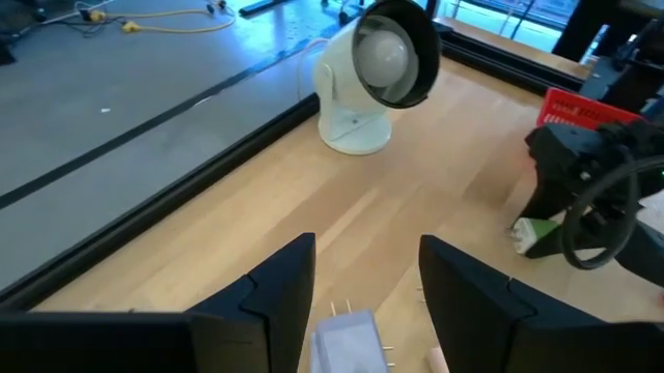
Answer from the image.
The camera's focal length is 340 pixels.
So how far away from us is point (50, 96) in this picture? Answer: 189.8 cm.
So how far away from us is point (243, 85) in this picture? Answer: 209.6 cm.
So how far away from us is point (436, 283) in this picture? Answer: 9.0 cm.
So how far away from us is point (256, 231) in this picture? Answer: 37.1 cm.
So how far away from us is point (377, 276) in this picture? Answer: 34.6 cm.
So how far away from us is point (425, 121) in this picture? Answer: 52.0 cm.
